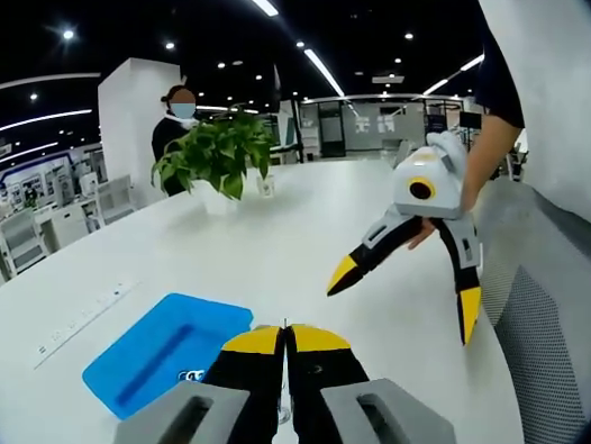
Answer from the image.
What is the distance between the camera and the potted plant at (218, 162) in millimetres? 615
What is the depth value of the spot at (233, 247) in millimetres? 497
I'm wondering how far the spot at (80, 204) is from the potted plant at (218, 162). I need it in millimetres. 2298
Relative to the camera, is the spot at (256, 352) farther off than the spot at (441, 344)? No.
Depth ordering question: the spot at (263, 23) in front of the spot at (173, 261) relative to the camera? No.
